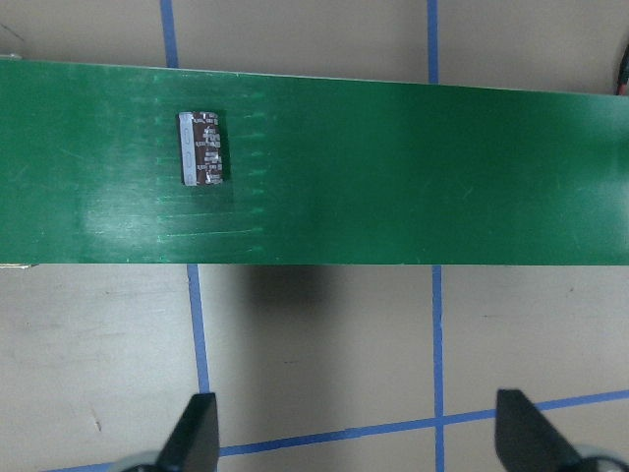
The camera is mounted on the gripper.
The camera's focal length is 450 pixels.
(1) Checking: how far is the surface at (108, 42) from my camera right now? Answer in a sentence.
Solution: That's 40 centimeters.
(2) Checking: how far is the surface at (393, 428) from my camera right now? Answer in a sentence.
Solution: That's 48 centimeters.
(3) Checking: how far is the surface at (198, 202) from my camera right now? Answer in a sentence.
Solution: That's 35 centimeters.
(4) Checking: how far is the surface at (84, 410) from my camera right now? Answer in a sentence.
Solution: That's 43 centimeters.
